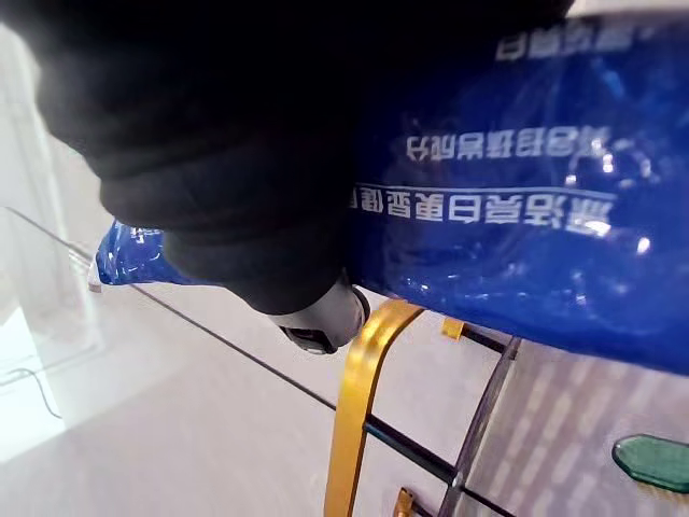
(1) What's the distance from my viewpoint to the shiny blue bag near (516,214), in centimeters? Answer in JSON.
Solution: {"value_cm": 5.9}
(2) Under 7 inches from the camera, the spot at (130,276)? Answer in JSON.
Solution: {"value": true}
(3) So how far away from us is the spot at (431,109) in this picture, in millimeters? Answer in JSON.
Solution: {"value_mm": 60}
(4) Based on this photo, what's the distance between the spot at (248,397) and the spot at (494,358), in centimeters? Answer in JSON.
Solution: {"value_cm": 29.5}
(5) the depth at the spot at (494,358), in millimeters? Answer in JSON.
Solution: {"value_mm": 202}
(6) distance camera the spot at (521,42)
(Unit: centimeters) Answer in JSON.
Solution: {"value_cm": 5.3}
